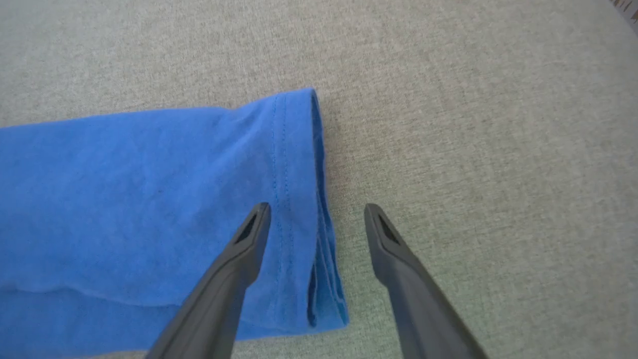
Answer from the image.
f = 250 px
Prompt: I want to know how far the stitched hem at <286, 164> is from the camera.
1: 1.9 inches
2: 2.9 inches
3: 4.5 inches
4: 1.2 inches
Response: 3: 4.5 inches

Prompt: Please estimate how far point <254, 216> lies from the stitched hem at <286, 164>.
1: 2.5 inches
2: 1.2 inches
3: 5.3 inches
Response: 2: 1.2 inches

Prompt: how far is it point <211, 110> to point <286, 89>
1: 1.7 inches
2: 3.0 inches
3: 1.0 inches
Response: 1: 1.7 inches

